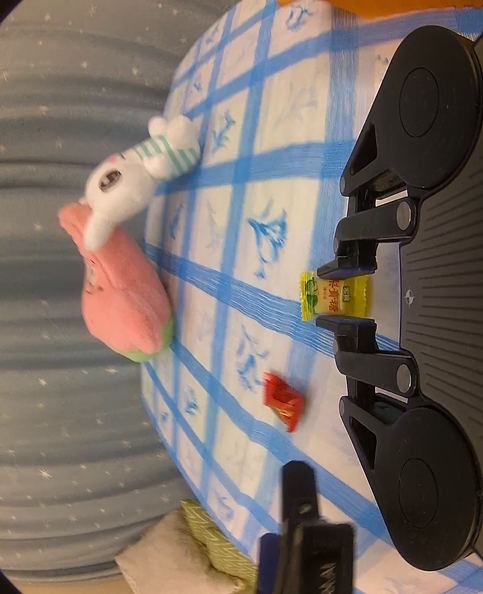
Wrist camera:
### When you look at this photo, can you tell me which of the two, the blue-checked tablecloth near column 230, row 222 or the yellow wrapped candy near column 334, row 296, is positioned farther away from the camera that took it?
blue-checked tablecloth

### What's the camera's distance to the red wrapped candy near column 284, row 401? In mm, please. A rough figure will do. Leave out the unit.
197

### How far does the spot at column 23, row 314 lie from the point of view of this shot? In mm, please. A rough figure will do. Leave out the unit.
435

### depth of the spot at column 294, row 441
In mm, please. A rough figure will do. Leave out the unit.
205

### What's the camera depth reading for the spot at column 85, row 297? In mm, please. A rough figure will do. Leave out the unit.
338

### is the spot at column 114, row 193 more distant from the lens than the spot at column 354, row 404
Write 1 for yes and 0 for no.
1

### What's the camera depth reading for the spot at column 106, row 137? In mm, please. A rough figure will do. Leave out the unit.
430

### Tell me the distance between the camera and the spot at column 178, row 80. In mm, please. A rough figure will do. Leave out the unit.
412

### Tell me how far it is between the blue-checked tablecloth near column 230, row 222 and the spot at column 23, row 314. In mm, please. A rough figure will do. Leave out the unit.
510

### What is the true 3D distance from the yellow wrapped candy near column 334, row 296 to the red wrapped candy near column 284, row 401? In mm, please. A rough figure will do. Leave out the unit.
98

